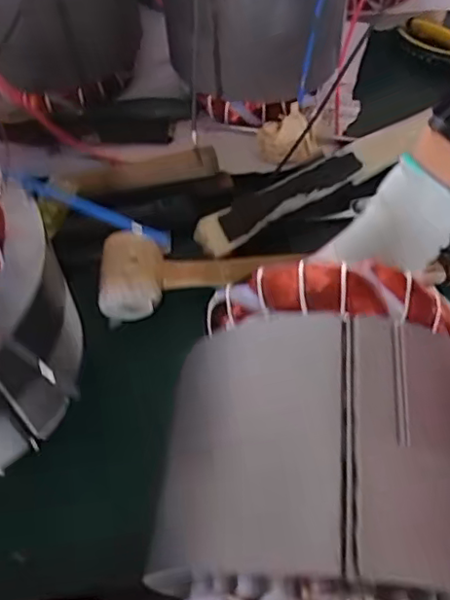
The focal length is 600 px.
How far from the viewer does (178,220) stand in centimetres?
47.2

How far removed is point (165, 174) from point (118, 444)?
20.7 cm

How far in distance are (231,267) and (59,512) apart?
192mm

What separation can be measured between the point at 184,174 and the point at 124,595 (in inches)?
11.53

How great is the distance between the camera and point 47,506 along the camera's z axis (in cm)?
39.6

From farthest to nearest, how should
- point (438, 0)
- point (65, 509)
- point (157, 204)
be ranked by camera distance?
point (438, 0) → point (157, 204) → point (65, 509)

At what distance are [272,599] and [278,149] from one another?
0.36 metres

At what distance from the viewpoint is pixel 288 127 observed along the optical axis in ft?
1.60

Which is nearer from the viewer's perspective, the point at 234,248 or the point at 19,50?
the point at 234,248

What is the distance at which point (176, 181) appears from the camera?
1.579 feet

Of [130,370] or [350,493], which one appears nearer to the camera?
[350,493]

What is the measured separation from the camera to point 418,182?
33.8 cm

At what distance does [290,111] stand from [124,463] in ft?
1.00

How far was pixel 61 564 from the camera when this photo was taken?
352 mm

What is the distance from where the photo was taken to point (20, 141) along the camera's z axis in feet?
1.71

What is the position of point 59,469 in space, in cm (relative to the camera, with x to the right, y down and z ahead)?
(-10.4, 10.5, 39.9)

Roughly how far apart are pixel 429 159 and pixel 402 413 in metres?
0.16

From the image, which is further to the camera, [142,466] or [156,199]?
[156,199]

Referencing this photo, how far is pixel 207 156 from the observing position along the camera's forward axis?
47.9 centimetres

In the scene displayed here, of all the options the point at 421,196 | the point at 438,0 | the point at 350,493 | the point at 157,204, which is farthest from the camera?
the point at 438,0

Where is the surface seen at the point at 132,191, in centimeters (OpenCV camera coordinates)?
(-7.2, -8.7, 47.4)

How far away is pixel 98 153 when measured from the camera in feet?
1.71

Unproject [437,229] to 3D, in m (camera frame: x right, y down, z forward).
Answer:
(0.123, -0.041, 0.337)
